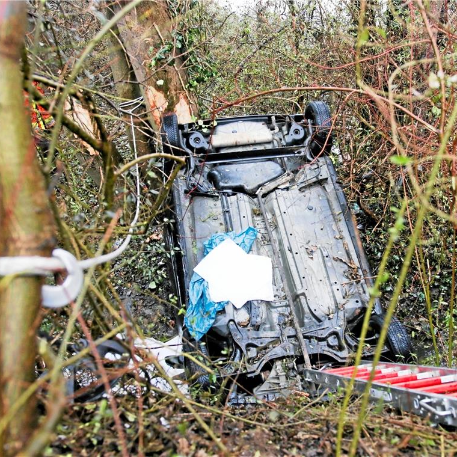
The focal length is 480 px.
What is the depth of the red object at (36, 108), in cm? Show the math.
Endpoints: (31, 82), (46, 129)
True span: about 36.4 cm
Apparent span = sqrt((46 - 31)^2 + (129 - 82)^2) = 49 px
Depth = focal length * true span / apparent span = 480 * 36.4 / 49 = 356.6 cm
